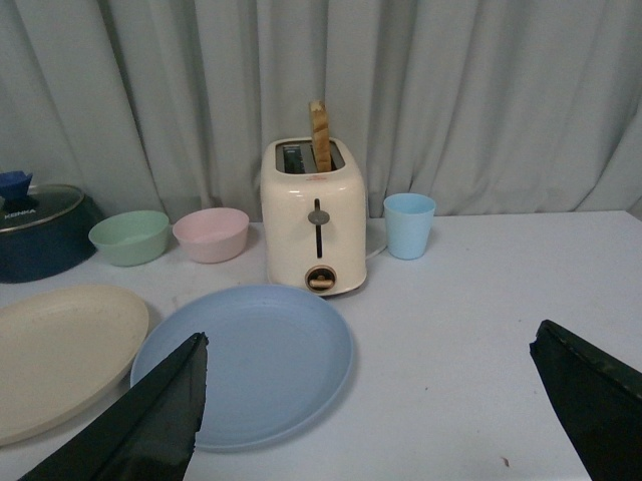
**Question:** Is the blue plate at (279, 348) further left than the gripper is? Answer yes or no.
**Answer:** yes

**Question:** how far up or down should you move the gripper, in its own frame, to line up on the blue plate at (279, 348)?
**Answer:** down by 26cm

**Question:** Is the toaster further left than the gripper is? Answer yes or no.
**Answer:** yes

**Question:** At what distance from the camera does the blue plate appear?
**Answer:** 46cm

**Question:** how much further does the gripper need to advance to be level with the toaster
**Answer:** 35cm

